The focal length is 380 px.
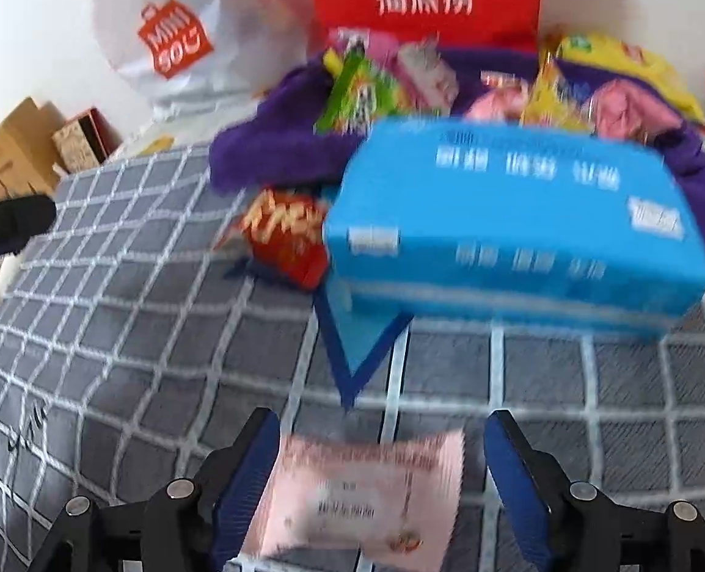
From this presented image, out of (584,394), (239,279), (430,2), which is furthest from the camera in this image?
(430,2)

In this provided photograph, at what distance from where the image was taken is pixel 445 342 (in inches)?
6.30

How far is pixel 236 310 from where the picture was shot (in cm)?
19.4

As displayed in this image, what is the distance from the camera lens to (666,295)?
10.7cm

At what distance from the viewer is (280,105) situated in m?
0.277

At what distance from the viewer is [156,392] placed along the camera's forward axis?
170mm

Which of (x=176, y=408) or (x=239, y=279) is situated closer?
(x=176, y=408)

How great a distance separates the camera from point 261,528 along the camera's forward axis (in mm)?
110

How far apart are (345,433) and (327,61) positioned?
27.6cm

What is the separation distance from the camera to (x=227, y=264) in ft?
0.714

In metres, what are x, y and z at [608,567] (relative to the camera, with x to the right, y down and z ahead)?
(0.045, 0.050, 0.041)

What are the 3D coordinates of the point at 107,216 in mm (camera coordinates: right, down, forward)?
(-230, -70, 295)

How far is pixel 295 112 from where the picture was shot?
0.285 m

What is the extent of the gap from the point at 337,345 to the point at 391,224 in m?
0.065

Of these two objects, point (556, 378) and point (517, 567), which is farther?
point (556, 378)

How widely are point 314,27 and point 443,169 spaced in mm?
357

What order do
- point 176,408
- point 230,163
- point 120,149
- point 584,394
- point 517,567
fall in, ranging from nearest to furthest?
point 517,567
point 584,394
point 176,408
point 230,163
point 120,149

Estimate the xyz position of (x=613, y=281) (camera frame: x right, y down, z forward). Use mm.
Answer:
(95, -4, 114)

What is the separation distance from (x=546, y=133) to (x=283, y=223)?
0.454 feet

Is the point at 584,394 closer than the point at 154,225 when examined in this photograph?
Yes

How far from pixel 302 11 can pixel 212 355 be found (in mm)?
396

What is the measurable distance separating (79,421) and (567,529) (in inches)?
9.01

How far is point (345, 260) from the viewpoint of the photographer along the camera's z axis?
0.149m
